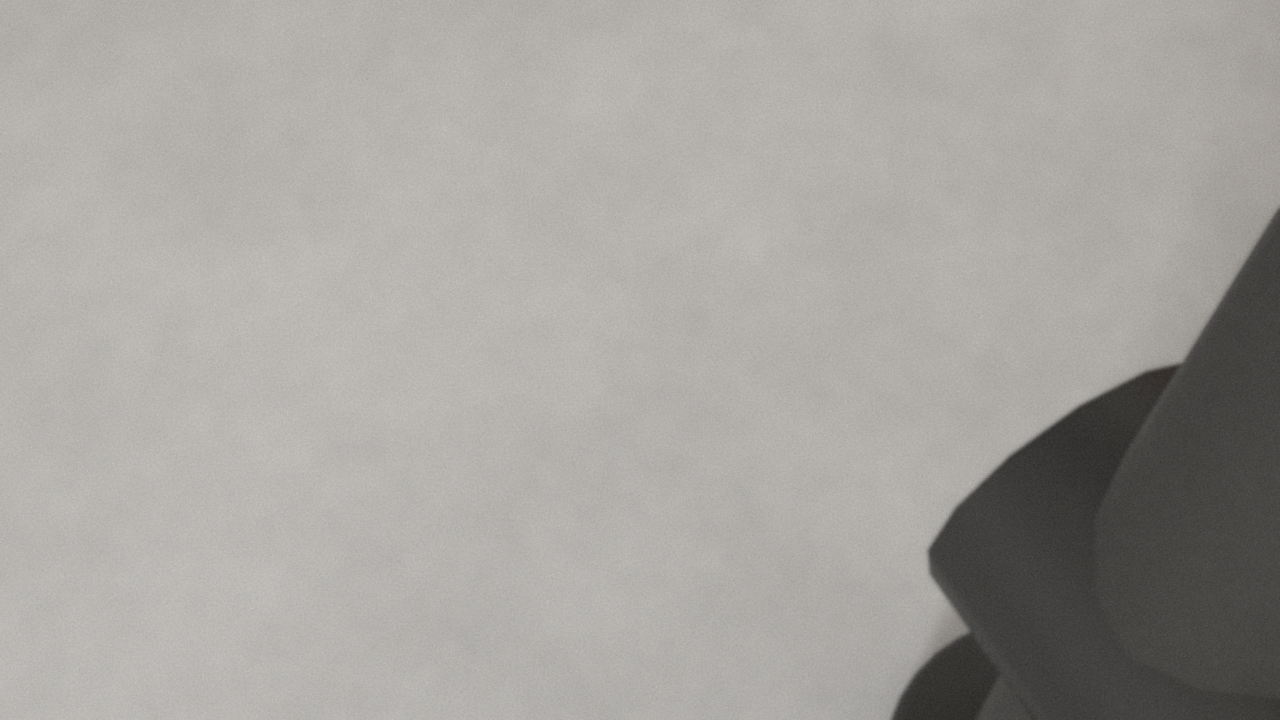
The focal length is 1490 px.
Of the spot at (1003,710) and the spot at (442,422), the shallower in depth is the spot at (1003,710).
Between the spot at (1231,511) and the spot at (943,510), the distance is 28.0 centimeters.
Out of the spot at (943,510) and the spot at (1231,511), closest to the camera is the spot at (1231,511).
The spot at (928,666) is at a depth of 48.2 centimeters.
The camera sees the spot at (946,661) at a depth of 48.0 centimeters.
